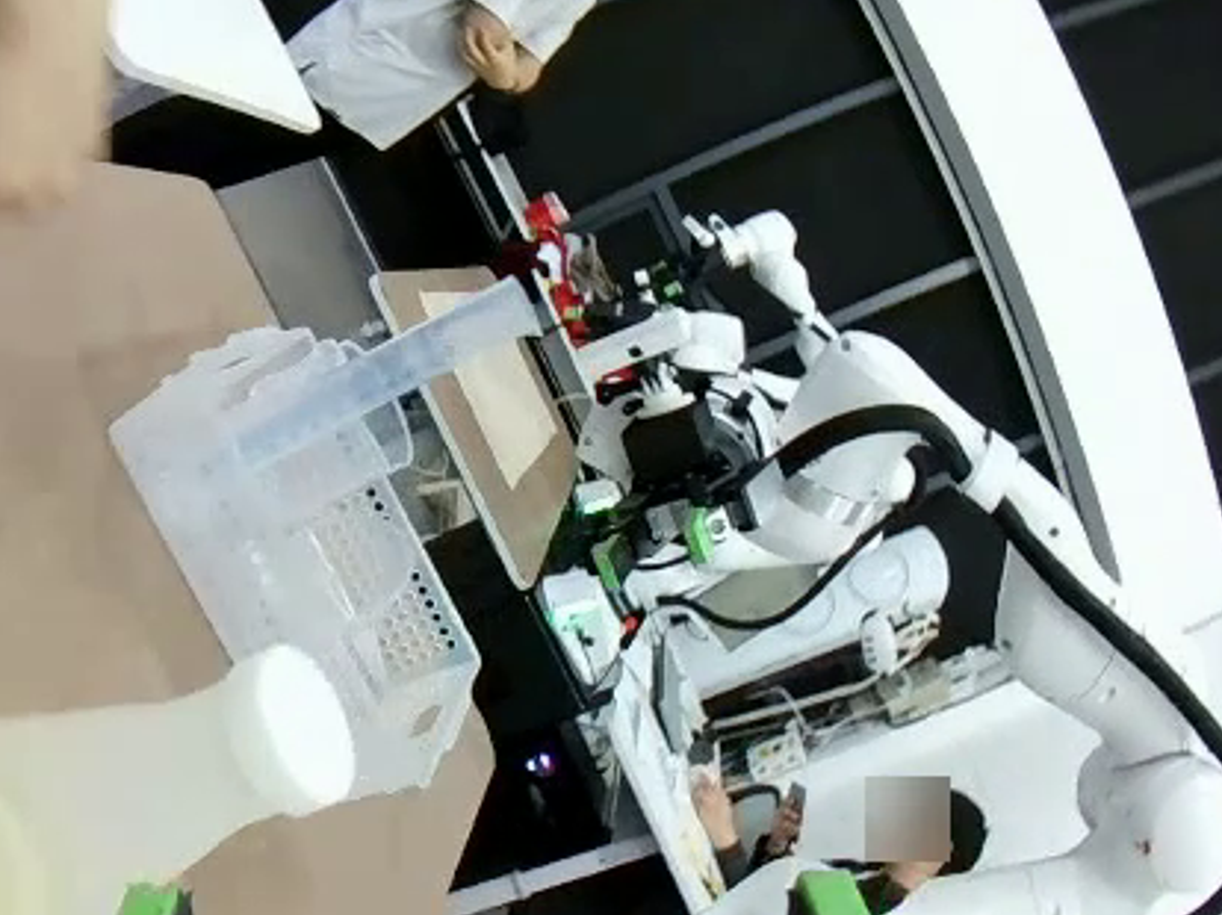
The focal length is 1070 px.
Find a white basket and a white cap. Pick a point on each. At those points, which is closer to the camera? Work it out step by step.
White basket: at (281, 565), depth ~ 61.0 cm
White cap: at (287, 727), depth ~ 31.6 cm
Depths: 31.6 < 61.0
Answer: white cap
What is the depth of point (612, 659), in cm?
200.8
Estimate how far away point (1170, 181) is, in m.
3.624
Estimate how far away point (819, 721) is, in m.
4.925
